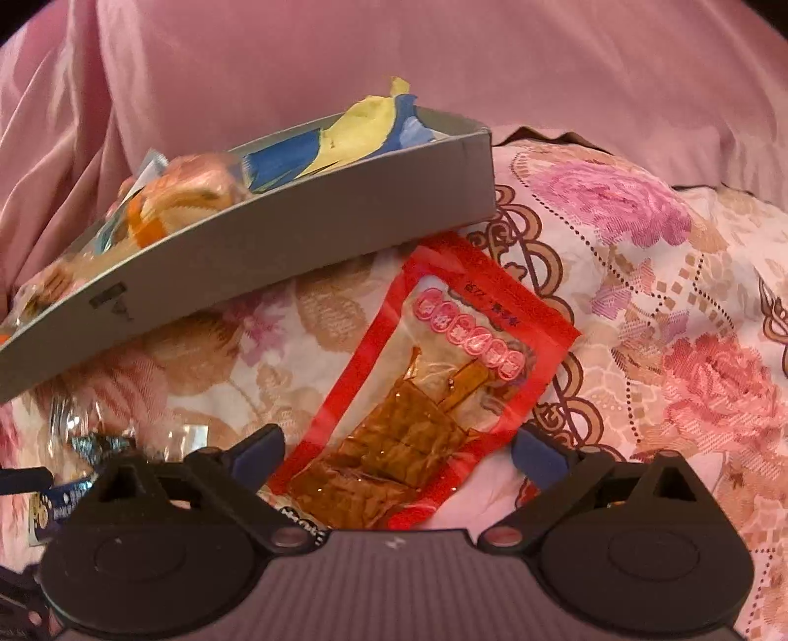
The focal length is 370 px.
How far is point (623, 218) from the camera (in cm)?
14.3
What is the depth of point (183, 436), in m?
0.162
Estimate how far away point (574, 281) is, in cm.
14.8
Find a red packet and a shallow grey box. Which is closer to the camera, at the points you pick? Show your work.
Red packet: pixel (461, 350), depth: about 14.2 cm
Shallow grey box: pixel (384, 201), depth: about 12.2 cm
Comparison: 12.2 < 14.2
Closer to the camera: shallow grey box
